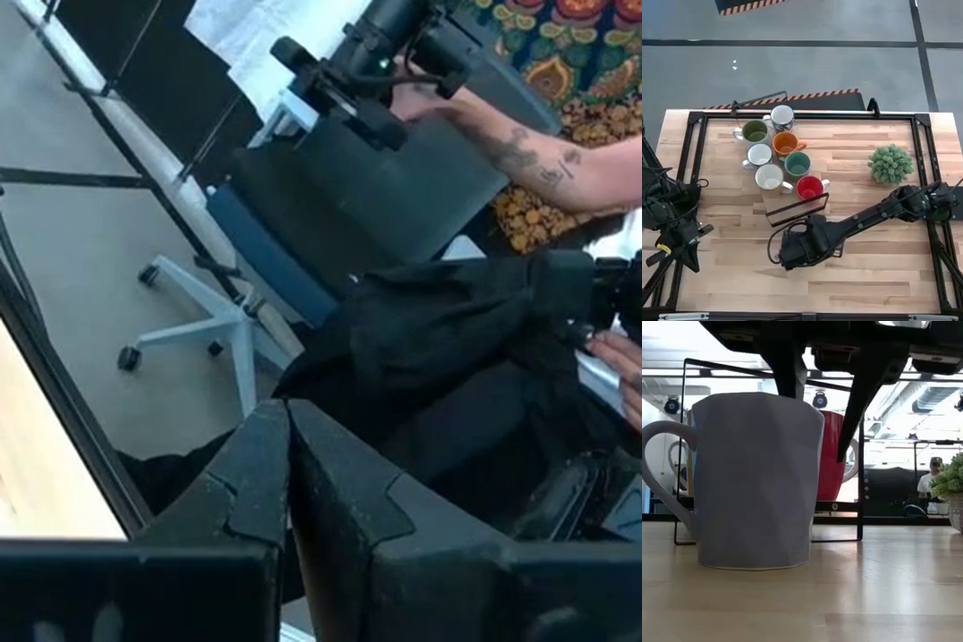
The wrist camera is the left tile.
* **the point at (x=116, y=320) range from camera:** 1573 mm
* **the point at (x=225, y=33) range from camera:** 2068 mm
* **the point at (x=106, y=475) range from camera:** 310 mm
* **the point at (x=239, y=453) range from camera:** 78 mm
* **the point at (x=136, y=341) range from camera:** 1438 mm
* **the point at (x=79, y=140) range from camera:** 2071 mm
